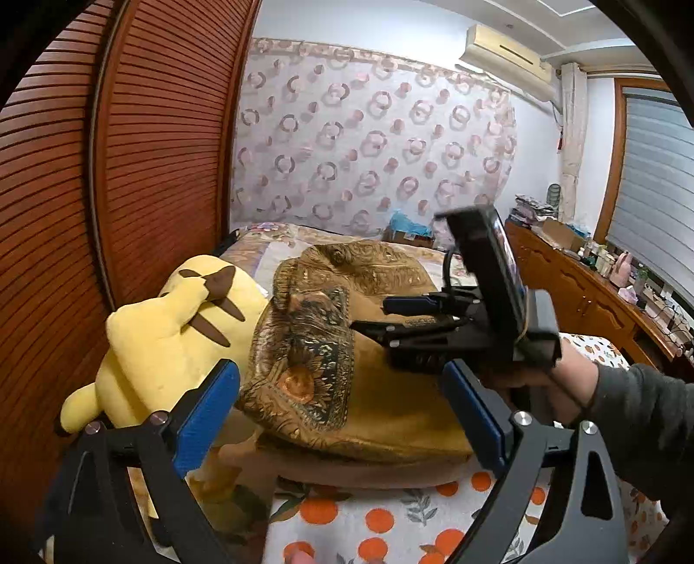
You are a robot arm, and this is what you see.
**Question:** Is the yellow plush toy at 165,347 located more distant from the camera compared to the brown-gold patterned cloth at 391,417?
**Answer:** Yes.

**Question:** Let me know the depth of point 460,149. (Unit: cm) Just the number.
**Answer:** 169.9

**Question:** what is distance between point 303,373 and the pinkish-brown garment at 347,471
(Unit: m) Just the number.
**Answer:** 0.077

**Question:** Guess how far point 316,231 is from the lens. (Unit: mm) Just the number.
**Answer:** 1365

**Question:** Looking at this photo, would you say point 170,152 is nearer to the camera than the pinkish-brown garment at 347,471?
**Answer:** No.

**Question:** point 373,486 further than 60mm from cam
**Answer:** Yes.

